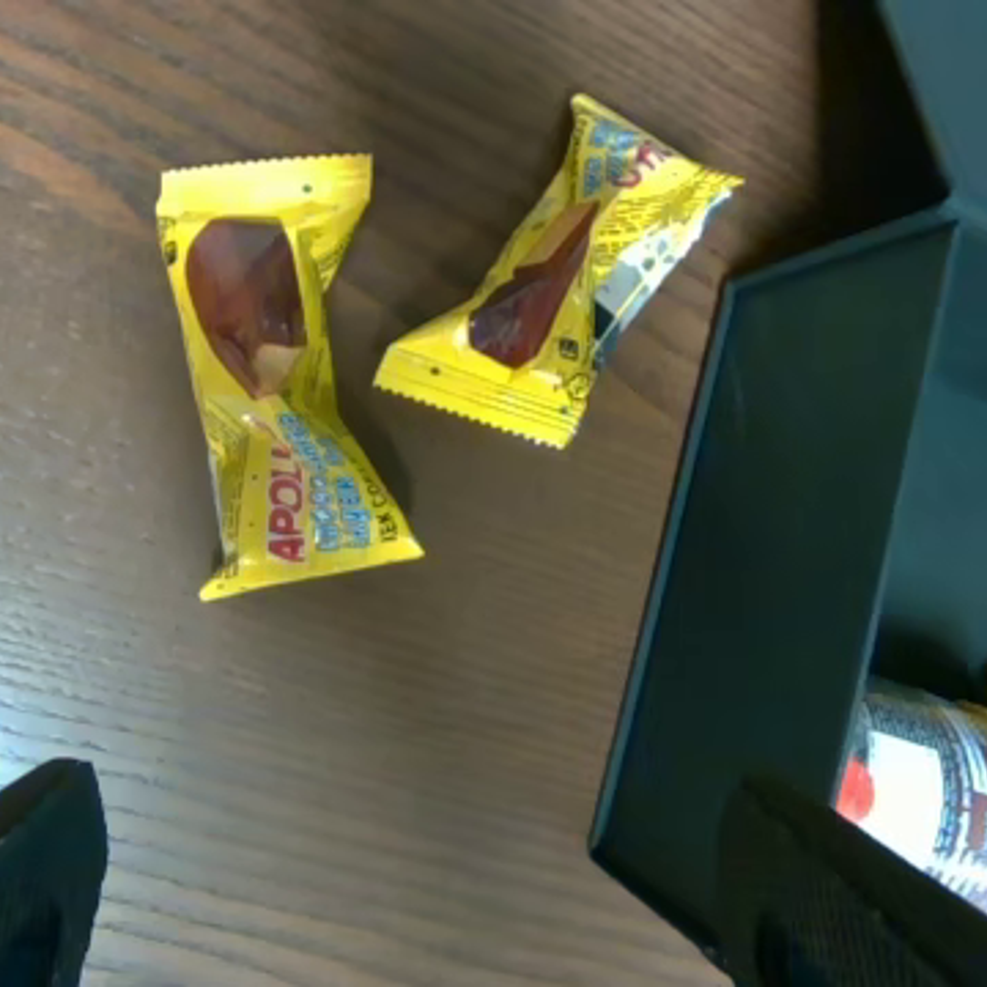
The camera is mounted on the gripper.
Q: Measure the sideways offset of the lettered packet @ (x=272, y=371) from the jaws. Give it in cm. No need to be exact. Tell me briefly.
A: Maybe 3 cm to the left.
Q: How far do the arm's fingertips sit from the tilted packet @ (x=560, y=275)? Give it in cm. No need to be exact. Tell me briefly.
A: Estimated at 16 cm.
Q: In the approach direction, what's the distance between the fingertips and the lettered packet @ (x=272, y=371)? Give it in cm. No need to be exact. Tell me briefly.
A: Around 13 cm forward.
